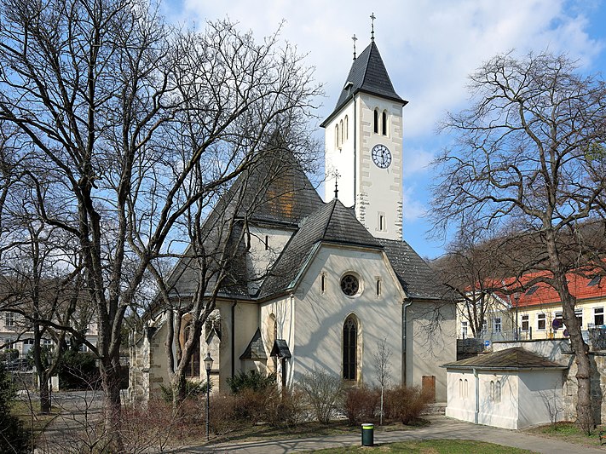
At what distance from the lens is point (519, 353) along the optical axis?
69.8 feet

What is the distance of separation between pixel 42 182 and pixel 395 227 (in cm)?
2224

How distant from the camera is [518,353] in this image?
21120mm

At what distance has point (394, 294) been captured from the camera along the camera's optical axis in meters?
25.4

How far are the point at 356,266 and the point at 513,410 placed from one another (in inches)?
350

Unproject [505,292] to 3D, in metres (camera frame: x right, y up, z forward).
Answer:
(7.35, -2.39, 19.16)

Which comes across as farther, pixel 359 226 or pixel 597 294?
pixel 597 294

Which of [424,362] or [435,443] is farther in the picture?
[424,362]

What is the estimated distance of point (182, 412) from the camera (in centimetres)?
1670

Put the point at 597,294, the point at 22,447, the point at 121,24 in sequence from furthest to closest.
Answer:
the point at 597,294 > the point at 121,24 > the point at 22,447

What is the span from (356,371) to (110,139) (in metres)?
14.9

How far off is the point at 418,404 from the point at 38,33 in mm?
17847

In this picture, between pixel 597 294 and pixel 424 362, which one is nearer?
pixel 424 362

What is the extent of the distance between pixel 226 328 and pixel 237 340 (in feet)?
2.76

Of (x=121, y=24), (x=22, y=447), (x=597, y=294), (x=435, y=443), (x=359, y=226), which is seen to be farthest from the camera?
(x=597, y=294)

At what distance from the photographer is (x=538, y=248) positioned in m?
20.9

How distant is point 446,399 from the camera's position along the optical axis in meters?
27.2

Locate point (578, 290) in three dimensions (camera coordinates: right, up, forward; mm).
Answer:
(20827, -4835, 39716)

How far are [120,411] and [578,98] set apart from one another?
17015 mm

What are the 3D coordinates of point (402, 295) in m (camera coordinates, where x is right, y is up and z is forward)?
(4.80, -3.28, 25.38)

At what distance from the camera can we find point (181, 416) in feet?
49.0

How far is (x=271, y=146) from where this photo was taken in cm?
1894

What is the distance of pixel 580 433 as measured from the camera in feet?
59.6
